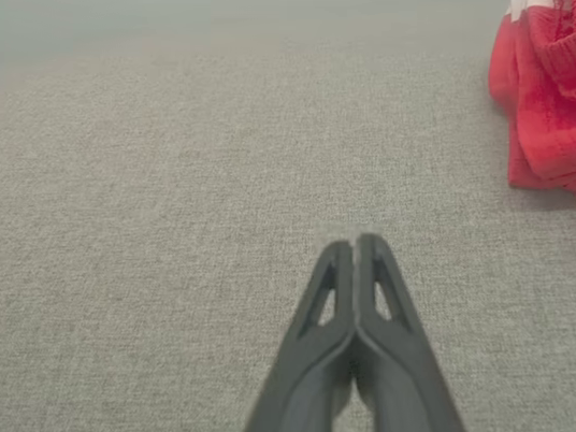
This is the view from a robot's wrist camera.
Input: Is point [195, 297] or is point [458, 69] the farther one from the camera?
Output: Point [458, 69]
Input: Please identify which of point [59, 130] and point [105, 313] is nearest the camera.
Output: Point [105, 313]
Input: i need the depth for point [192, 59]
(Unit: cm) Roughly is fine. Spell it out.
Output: Forty centimetres
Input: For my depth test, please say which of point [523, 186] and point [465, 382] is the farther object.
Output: Point [523, 186]
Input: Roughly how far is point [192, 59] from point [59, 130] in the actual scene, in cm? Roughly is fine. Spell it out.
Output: Eleven centimetres
